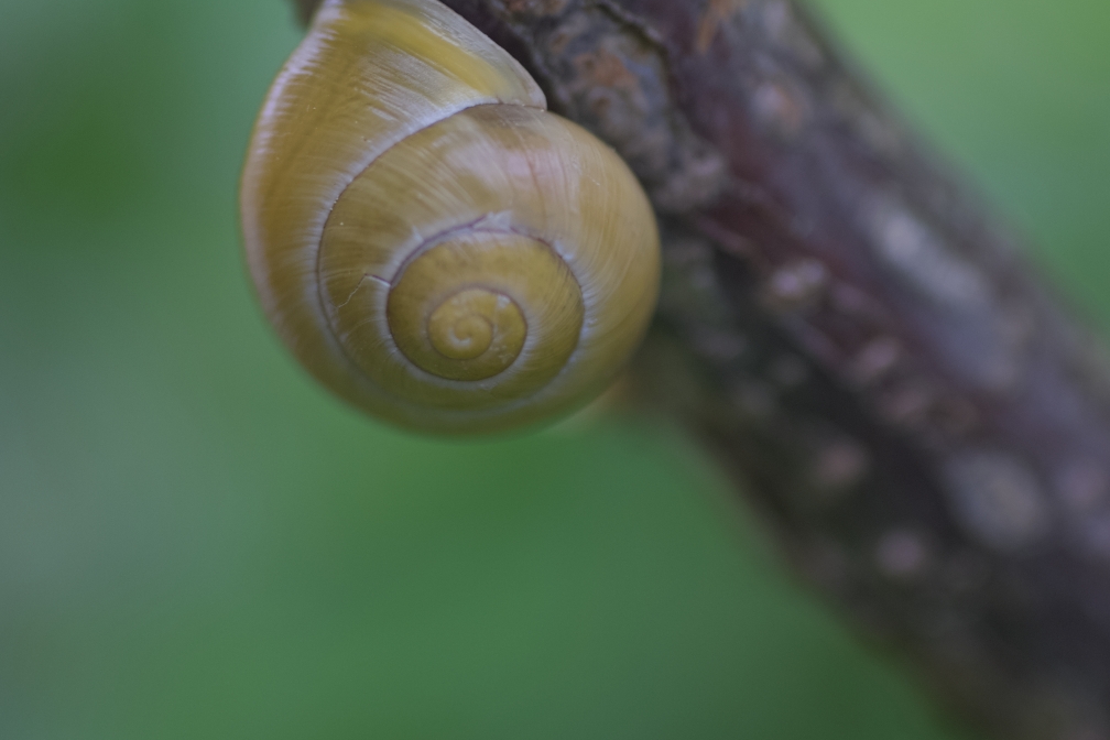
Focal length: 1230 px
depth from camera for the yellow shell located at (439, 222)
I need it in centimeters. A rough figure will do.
5cm
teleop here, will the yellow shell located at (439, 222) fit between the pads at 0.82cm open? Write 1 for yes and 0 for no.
0
